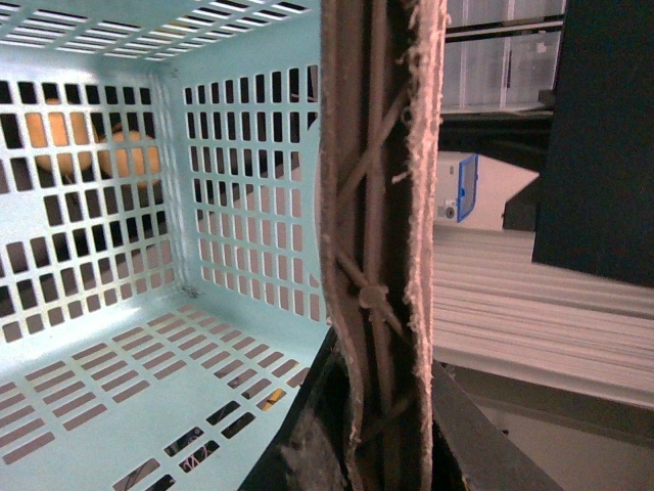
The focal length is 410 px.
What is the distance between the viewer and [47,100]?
0.284 meters

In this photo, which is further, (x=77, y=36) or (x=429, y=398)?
(x=77, y=36)

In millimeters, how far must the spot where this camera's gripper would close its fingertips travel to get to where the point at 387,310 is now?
34

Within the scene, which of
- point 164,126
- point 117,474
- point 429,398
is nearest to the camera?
point 429,398

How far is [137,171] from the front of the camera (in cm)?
34.0

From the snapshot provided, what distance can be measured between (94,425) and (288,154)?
0.709ft

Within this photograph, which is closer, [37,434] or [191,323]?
[37,434]

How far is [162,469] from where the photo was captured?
0.755 ft

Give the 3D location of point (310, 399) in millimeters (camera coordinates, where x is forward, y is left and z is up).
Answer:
(73, 3, -27)

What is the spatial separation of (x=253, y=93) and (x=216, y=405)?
0.715 ft

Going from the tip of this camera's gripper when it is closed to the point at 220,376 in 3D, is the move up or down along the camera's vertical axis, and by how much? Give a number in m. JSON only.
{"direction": "down", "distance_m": 0.074}

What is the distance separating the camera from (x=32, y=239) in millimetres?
287

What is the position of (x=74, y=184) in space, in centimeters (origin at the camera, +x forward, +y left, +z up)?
(29.6, 18.5, 4.8)

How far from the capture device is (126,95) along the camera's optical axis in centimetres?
31.2

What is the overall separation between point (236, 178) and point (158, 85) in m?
0.096

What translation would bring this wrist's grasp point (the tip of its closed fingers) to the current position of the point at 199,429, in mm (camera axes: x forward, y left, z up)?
(155, 90, -94)

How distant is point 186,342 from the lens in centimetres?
33.6

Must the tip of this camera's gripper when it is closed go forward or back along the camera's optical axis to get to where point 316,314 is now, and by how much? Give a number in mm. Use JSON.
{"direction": "forward", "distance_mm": 212}

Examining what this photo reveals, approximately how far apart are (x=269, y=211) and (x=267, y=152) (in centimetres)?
4.5

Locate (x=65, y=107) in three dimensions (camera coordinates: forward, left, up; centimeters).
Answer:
(27.9, 18.0, 9.9)

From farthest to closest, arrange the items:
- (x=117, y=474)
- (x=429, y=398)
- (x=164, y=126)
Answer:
1. (x=164, y=126)
2. (x=117, y=474)
3. (x=429, y=398)

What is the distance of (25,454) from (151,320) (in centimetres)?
14.1

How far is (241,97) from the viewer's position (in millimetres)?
313

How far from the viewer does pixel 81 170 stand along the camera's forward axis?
0.300 meters

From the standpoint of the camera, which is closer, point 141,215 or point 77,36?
point 77,36

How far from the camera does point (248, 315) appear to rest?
13.98 inches
